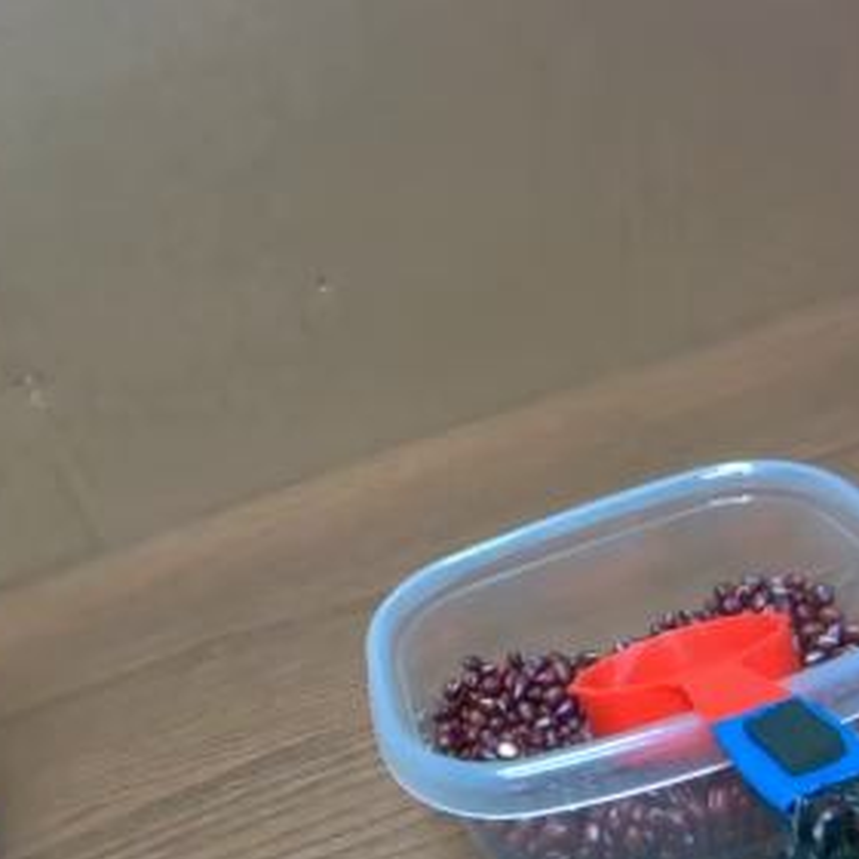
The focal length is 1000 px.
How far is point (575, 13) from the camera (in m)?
0.525
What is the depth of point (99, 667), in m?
0.519
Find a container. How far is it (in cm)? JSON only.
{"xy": [612, 820], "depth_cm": 25.6}
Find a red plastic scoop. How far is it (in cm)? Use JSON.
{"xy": [707, 670], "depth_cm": 26.0}
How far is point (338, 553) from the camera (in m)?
0.532
